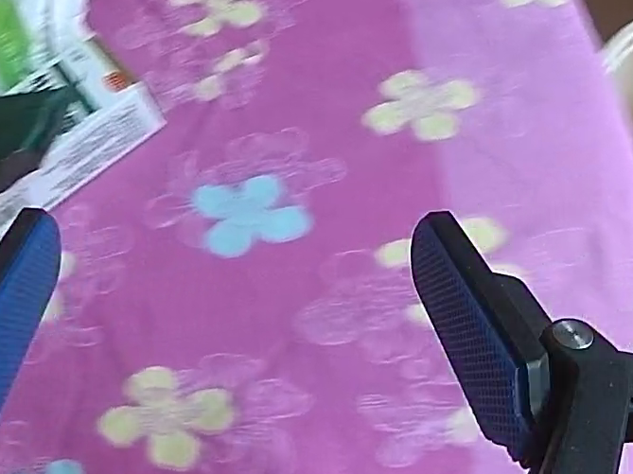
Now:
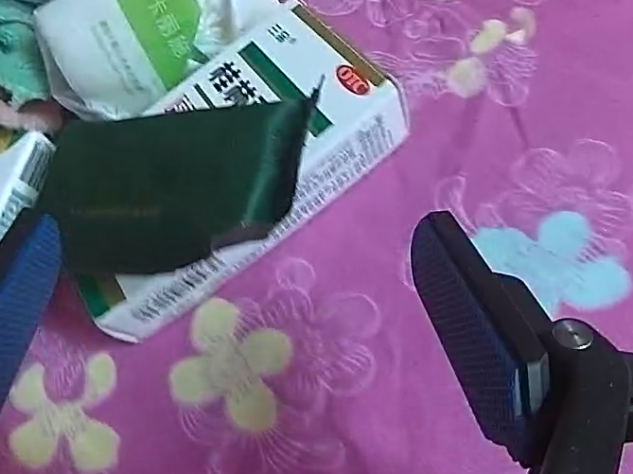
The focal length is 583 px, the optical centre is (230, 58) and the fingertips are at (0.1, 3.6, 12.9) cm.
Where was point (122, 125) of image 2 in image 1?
out of view
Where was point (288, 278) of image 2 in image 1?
[75, 217]
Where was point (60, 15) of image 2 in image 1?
out of view
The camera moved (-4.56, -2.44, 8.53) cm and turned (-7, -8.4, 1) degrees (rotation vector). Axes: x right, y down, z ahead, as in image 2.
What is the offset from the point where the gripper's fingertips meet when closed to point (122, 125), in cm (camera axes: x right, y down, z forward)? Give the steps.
Same point in image 1: out of view, so can't triangulate
Depth ≈ 15.2 cm
Right of the camera = (x - centre x) · depth / focal length = (122 - 230) · 15.2 / 583 = -2.8 cm
Down from the camera = (y - centre y) · depth / focal length = (125 - 58) · 15.2 / 583 = 1.7 cm
From the fingertips = (right, down, depth) - fingertips = (-2.8, 1.7, 15.2) - (0.1, 3.6, 12.9) = (-2.9, -1.9, 2.3) cm
Between the fingers? no
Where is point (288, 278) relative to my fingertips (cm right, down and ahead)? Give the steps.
Same point in image 1: (75, 217)
Lens distortion: small
Without the rotation = (75, 217) rotated by (7, 8.4, -1) degrees = (168, 141)
Shift in y = 141 - 278 = -137 px
Pixels from centre = 141 - 58 = 83 px
Depth = (focal length · move down - pixels from centre · move ahead) / shift = (583 · (-2.44) - 83 · 8.53) / (-137) = (-1422.52 - 707.99) / (-137) = -2130.51 / (-137) = 15.6 cm
Right of the camera ≈ 1.6 cm
Down from the camera ≈ 6.2 cm
From the fingertips = (right, down, depth) - fingertips = (1.6, 6.2, 15.6) - (0.1, 3.6, 12.9) = (1.5, 2.6, 2.7) cm
Between the fingers? no
